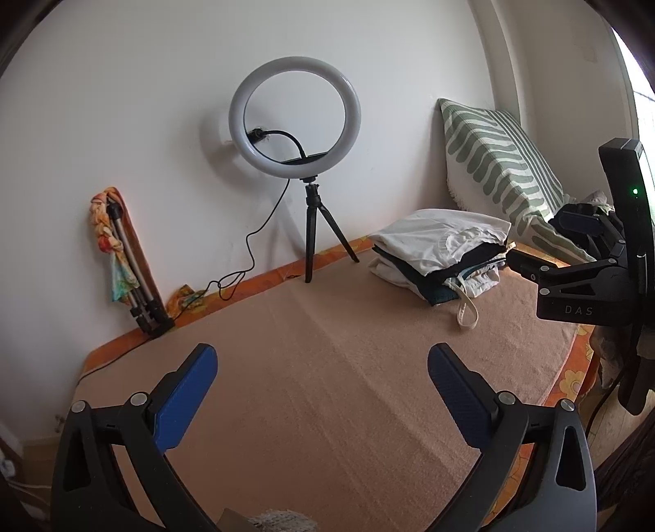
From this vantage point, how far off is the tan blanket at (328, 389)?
301 millimetres
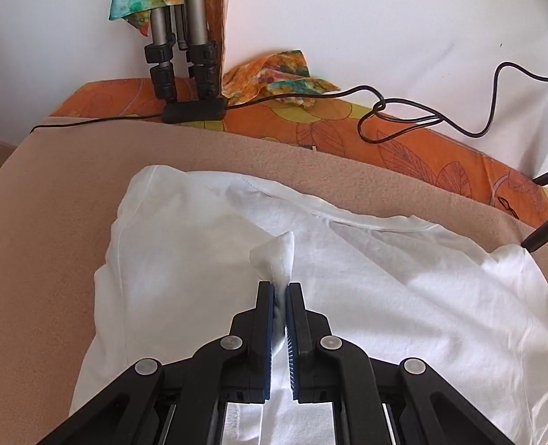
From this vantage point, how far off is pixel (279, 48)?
241 millimetres
